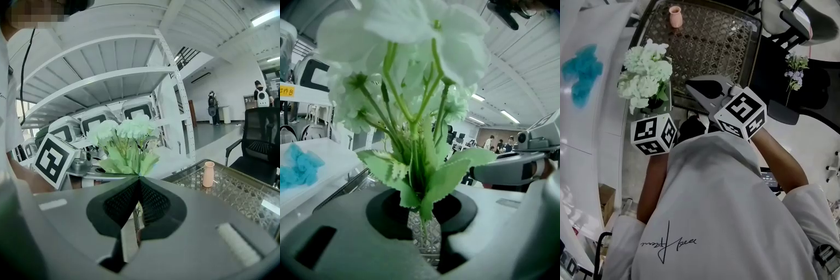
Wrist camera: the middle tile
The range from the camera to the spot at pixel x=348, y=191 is 0.259m.
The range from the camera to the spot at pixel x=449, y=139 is 1.708m.
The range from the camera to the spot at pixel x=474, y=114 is 4.455m.
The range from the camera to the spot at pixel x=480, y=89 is 2.208m.
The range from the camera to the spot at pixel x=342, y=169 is 0.384m.
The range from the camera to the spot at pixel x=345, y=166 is 0.418m.
